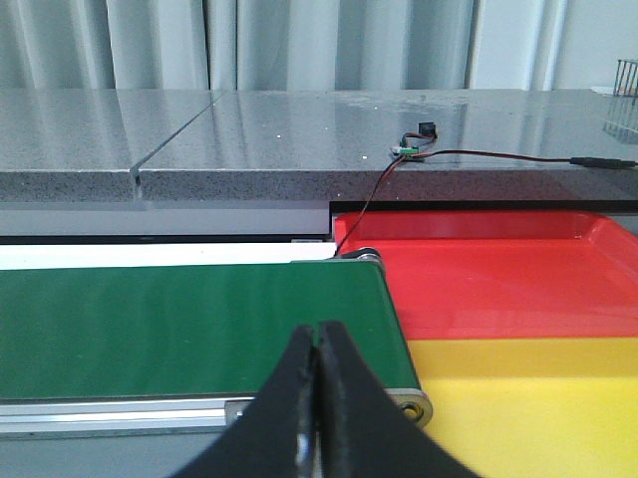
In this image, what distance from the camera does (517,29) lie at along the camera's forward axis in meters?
1.124

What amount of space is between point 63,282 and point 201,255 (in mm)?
204

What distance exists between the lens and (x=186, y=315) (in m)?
0.341

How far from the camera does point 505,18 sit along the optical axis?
1.118 metres

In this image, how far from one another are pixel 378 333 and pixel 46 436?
0.203m

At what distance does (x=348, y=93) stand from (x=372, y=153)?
1.652 ft

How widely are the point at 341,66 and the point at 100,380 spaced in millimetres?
1052

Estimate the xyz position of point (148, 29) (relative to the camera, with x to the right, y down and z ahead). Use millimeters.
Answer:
(-398, -470, 1174)

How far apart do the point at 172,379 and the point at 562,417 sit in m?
0.261

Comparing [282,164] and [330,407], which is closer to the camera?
[330,407]

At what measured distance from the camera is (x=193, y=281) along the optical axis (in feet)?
1.254

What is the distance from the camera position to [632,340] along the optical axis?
0.374 meters

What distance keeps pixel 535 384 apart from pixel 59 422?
0.320m

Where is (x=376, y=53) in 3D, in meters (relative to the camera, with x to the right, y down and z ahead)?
(0.145, -0.419, 1.186)

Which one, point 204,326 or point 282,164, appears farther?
point 282,164

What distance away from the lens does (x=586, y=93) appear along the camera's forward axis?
1.084m

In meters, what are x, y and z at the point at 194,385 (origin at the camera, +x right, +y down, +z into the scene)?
(-0.068, 0.090, 0.279)

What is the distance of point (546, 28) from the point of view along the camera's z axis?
111.9cm

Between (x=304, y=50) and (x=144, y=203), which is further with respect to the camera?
(x=304, y=50)

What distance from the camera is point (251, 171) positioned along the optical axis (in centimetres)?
55.5

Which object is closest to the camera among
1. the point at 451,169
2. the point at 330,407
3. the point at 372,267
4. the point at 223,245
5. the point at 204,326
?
the point at 330,407

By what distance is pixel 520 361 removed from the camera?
1.231ft

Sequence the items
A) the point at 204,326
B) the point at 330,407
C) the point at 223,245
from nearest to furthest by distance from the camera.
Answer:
the point at 330,407
the point at 204,326
the point at 223,245
